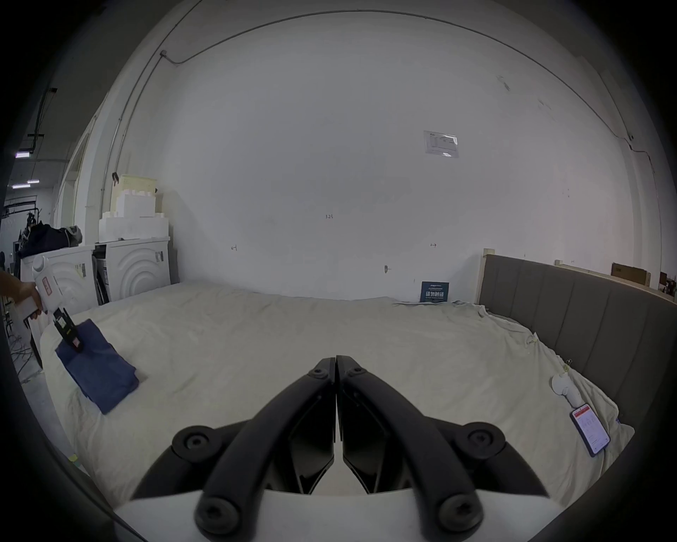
Along the viewing direction, how far away is the spot at column 175, row 236?
128.6 centimetres

How far away from the viewer does the spot at column 321, row 387 sit?
7.5 centimetres

Judging from the image, how far is the spot at column 175, row 236 from the spot at column 500, row 281?
224.1 centimetres

If I'm looking through this camera, how far away is the spot at column 500, row 281?
78.2 centimetres

